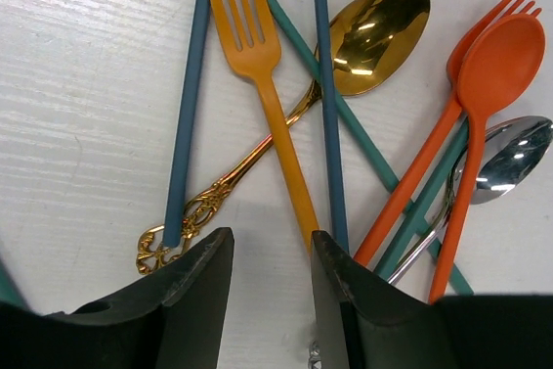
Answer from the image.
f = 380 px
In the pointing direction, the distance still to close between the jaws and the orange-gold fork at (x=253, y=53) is fifty-nine millimetres.
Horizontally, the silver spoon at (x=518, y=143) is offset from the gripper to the right.
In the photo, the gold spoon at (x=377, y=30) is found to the right of the gripper.
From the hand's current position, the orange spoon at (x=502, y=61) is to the right.
